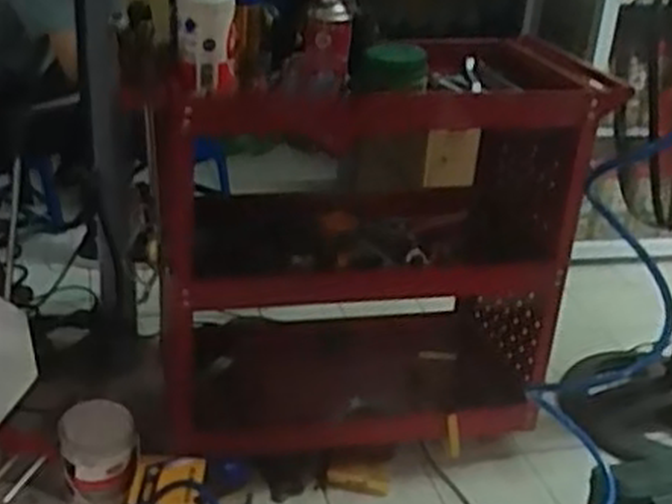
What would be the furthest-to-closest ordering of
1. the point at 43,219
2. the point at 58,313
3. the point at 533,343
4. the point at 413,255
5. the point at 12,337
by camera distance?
1. the point at 43,219
2. the point at 58,313
3. the point at 533,343
4. the point at 413,255
5. the point at 12,337

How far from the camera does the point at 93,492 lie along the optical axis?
1436 millimetres

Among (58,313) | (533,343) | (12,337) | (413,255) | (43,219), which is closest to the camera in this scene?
(12,337)

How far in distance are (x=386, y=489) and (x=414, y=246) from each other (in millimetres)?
425

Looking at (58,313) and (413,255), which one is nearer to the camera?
(413,255)

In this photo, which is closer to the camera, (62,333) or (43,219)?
(62,333)

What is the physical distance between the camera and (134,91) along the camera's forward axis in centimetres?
116.7

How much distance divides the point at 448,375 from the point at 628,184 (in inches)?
26.64

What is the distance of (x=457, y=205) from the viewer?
5.511ft

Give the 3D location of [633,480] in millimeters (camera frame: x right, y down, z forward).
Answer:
(407, 315, 1262)

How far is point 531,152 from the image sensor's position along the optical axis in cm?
148.1

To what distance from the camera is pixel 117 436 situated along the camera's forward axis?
1.396 metres

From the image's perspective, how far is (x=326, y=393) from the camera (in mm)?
1736

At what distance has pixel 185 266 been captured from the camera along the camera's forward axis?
156.0 centimetres

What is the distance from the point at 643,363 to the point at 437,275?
58.8cm

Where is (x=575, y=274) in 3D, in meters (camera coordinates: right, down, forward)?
(0.578, 0.053, 2.200)

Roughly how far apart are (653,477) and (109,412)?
825 millimetres

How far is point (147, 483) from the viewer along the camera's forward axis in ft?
4.553

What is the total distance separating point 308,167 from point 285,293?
141.2 cm

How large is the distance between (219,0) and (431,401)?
2.926 feet

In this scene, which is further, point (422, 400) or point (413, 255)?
point (422, 400)

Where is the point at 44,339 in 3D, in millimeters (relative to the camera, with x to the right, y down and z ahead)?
(-549, 165, 1617)

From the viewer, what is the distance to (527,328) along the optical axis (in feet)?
5.379
